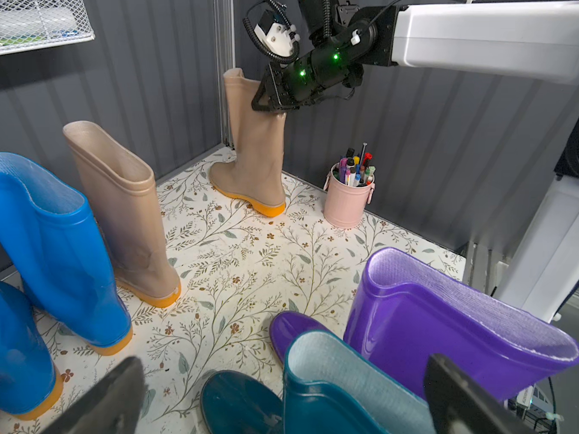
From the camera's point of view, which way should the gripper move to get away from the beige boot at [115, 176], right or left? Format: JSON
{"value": "right"}

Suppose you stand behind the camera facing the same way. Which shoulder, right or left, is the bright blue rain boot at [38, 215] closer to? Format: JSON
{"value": "left"}

